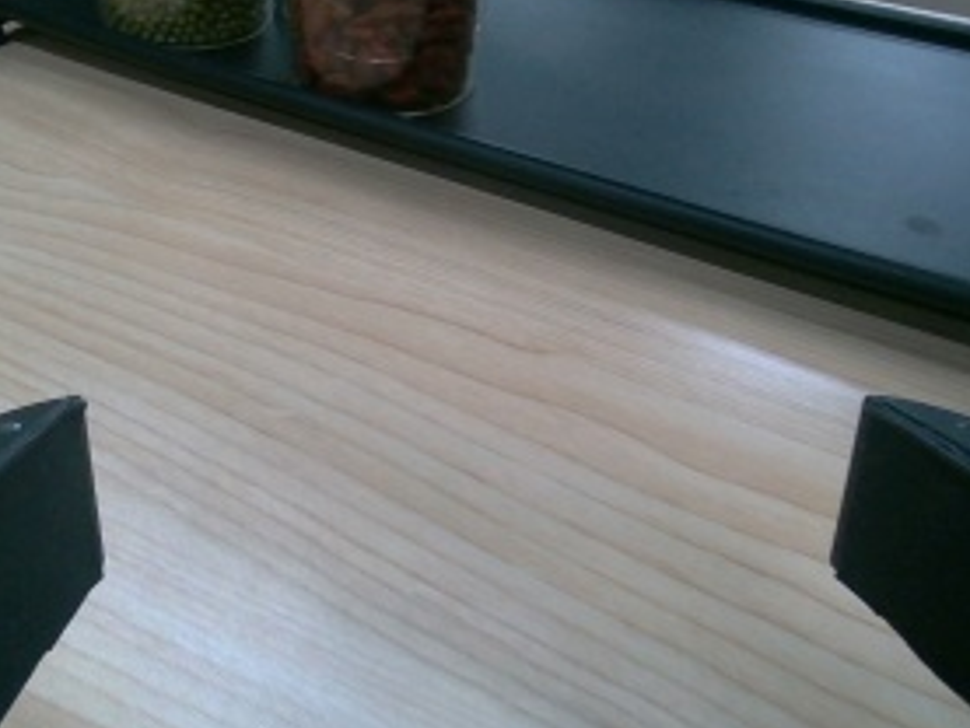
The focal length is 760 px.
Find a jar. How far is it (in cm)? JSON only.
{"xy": [379, 5], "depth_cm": 22.7}
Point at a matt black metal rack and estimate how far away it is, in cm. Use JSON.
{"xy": [880, 152], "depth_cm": 24.0}
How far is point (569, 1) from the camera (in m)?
0.322
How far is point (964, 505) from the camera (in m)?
0.073
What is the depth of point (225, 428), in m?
0.163
